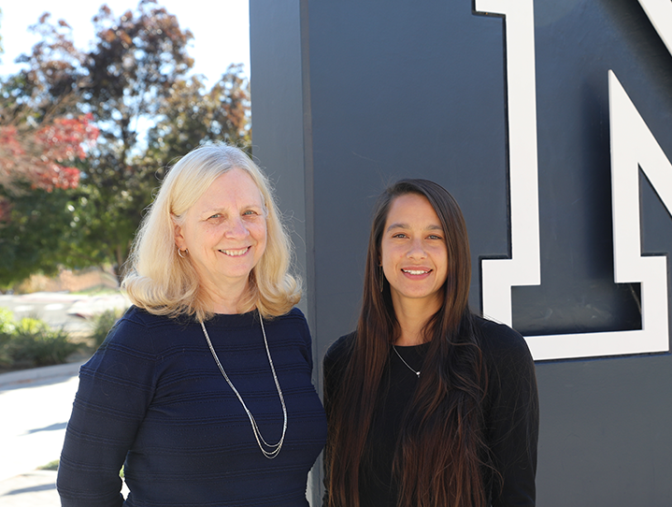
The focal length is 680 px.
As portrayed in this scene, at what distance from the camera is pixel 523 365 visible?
1.91 metres

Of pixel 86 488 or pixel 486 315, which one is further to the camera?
pixel 486 315

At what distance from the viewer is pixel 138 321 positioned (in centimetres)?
191

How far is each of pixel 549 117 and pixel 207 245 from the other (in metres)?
2.46

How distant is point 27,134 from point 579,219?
43.1 ft

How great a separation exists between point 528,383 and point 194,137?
16751mm

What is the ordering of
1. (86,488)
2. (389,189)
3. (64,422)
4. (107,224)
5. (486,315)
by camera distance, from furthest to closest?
(107,224)
(64,422)
(486,315)
(389,189)
(86,488)

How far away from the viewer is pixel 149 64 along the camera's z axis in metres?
18.6

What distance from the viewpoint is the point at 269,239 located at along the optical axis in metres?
2.25

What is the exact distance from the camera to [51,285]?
5033 cm

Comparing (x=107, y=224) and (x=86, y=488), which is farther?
(x=107, y=224)

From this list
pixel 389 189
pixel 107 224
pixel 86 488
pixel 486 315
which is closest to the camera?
pixel 86 488

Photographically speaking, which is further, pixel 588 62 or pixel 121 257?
pixel 121 257

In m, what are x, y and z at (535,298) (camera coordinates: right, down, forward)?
(1.09, 0.25, 3.70)

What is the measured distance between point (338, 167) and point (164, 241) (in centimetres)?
142

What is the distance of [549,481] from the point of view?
3599mm

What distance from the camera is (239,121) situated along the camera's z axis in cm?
1762

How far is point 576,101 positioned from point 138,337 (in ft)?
9.56

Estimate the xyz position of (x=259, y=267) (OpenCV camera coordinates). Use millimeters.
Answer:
(-243, 47, 2181)

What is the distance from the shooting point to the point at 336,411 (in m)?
2.13

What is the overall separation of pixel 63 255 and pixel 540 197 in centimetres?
1464

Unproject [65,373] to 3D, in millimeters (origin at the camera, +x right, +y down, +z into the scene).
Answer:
(-5401, 2408, 13802)

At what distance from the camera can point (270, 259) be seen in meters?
2.23
